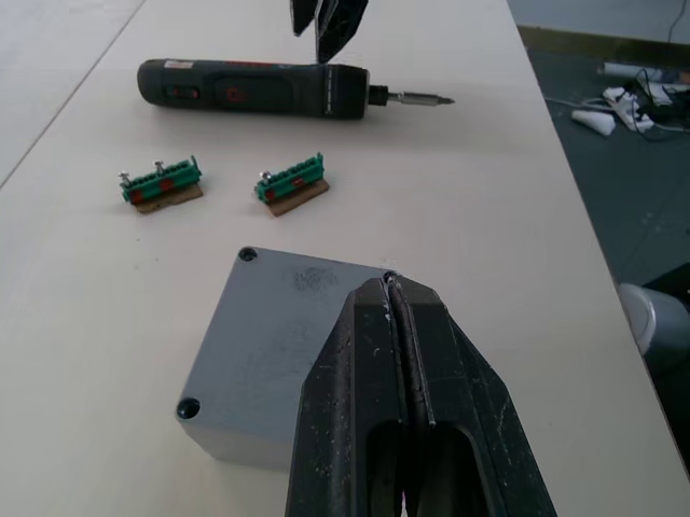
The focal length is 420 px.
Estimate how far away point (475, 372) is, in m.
0.067
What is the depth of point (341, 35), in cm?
28.3
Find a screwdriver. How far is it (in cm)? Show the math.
Position in the image: (313, 91)
Edge pixels: (137, 78), (451, 99)
Apparent size = √((451 − 137)² + (99 − 78)²) = 315 px
Physical size ≈ 24.6 cm
Distance = focal length × physical size ÷ apparent size = 420 × 24.6 ÷ 315 = 32.8 cm
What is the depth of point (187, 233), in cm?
25.6
